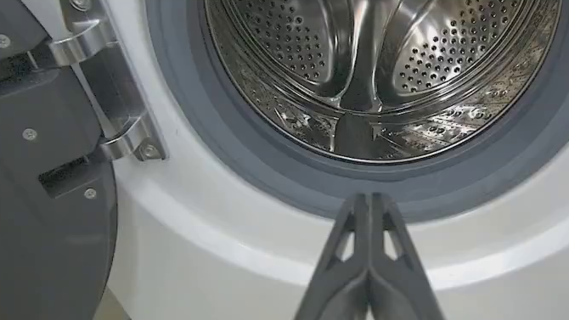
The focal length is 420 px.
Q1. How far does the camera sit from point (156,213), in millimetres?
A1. About 401mm from the camera.

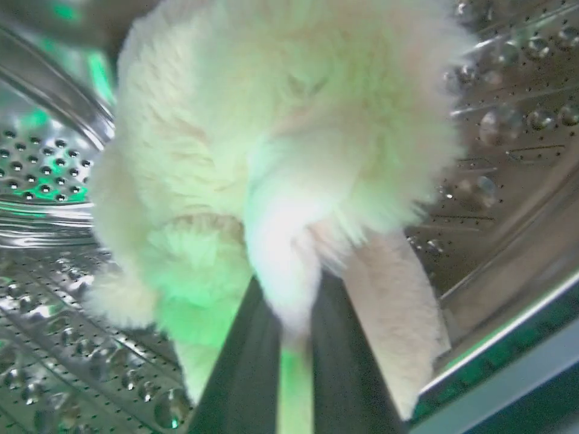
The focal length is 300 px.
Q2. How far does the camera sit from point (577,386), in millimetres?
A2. About 88mm from the camera.

